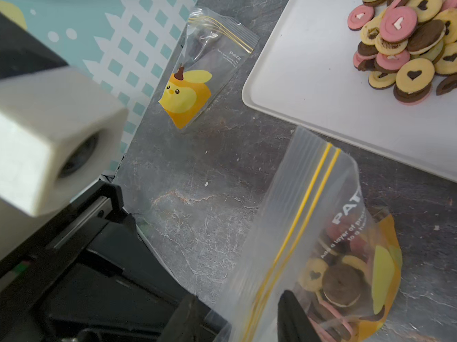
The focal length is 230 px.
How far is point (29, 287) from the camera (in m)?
0.087
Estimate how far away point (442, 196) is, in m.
0.208
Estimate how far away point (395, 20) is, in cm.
23.3
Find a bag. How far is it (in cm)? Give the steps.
Pixel: (218, 45)
Opposite edges: (166, 111), (231, 18)
Span in the image = √((231 − 166)² + (111 − 18)²) = 113 px
Actual span ≈ 22.0 cm
Distance from the camera = focal length × actual span ÷ span in the image = 230 × 22.0 ÷ 113 = 44.8 cm
